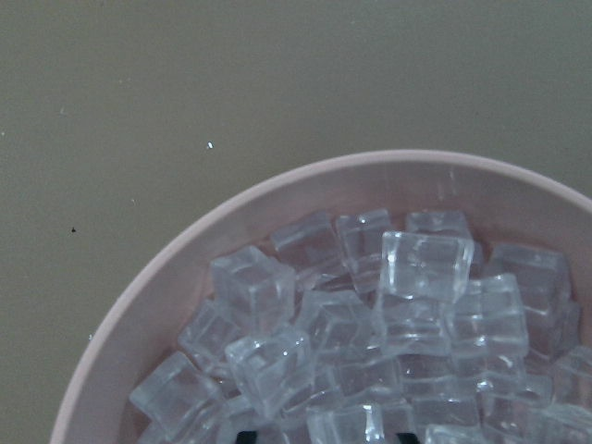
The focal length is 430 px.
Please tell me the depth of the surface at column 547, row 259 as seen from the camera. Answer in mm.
147

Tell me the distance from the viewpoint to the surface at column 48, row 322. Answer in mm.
211

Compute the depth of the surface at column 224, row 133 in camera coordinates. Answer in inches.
8.8

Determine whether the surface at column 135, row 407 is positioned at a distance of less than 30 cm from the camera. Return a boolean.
True

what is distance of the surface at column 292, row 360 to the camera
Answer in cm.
14.8

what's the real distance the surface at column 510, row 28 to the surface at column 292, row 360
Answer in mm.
212

